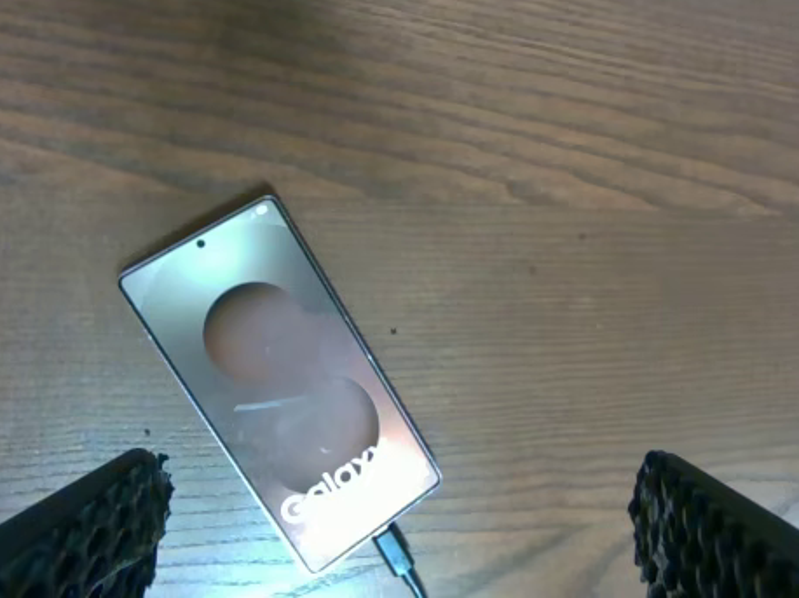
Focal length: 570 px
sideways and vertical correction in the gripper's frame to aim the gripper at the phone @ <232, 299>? Left: 8 centimeters / down: 5 centimeters.
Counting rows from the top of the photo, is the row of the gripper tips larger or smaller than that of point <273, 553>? Smaller.
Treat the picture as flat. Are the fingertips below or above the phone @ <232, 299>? Below.
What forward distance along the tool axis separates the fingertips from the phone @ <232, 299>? 16 centimeters.
